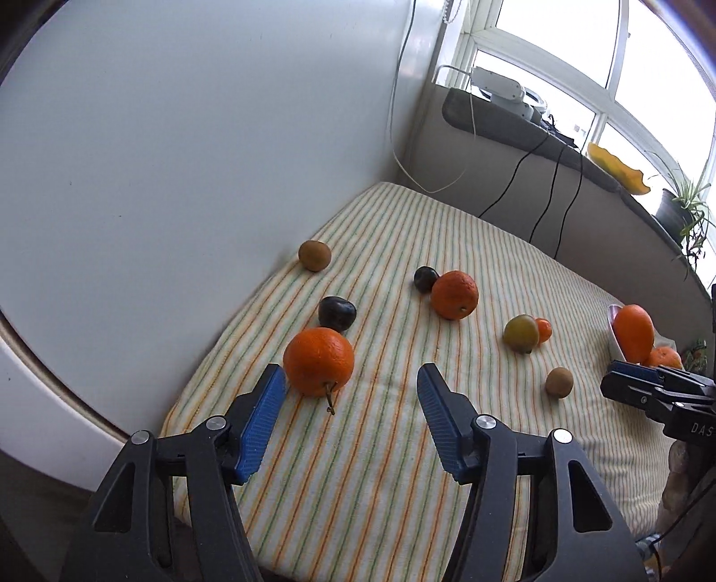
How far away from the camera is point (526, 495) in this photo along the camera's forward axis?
11.3 centimetres

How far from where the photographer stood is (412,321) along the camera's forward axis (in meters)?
0.202

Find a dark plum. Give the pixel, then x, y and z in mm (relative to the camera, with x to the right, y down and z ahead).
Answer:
[337,312], at (-10, 10, 174)

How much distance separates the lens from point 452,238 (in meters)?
0.318

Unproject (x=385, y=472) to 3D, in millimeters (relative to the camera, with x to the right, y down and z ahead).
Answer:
(17, 91, 121)

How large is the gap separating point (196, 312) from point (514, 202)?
1.870 feet

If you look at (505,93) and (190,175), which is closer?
(190,175)

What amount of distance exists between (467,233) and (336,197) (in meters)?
0.181

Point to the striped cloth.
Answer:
[448,251]

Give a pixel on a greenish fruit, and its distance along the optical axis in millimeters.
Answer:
(520, 332), 195 millimeters

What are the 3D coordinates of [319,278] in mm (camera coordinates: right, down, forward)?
(-27, -16, 222)

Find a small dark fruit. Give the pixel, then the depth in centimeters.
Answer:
(425, 279), 22.9 centimeters

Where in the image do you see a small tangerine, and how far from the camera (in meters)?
(544, 330), 0.210 meters

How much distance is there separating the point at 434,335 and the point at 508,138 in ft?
1.529

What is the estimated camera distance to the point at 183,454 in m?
0.060

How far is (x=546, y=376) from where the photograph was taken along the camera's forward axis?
0.617 ft

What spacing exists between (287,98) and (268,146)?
32mm

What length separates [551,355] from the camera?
0.209m

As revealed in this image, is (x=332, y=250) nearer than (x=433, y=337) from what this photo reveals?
No

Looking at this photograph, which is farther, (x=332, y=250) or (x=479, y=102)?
(x=479, y=102)

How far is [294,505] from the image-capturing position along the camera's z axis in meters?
0.102

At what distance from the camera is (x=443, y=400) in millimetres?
85
